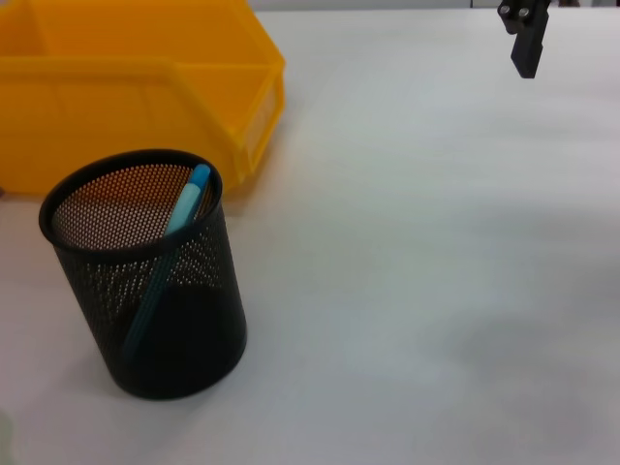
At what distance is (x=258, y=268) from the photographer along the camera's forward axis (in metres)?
0.379

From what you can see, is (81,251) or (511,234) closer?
(81,251)

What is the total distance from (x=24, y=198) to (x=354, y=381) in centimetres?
30.7

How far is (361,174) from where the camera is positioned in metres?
0.454

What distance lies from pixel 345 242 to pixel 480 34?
0.382 m

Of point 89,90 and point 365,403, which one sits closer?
point 365,403

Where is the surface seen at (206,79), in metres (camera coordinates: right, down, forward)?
(-0.079, -0.127, 0.486)

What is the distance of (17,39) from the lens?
465mm

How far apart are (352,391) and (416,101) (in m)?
0.326

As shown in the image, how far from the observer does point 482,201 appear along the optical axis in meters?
0.416

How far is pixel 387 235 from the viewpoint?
39.5 cm

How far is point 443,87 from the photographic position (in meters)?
0.559

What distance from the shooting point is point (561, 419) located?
27.9 cm

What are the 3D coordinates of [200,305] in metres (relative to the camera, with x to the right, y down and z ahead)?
(-0.049, 0.034, 0.280)

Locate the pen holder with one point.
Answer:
(145,292)

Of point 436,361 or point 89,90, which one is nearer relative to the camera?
point 436,361

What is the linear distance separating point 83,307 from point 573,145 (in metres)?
0.379

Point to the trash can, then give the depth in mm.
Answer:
(136, 108), 379 mm

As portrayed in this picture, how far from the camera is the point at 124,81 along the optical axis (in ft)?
1.202
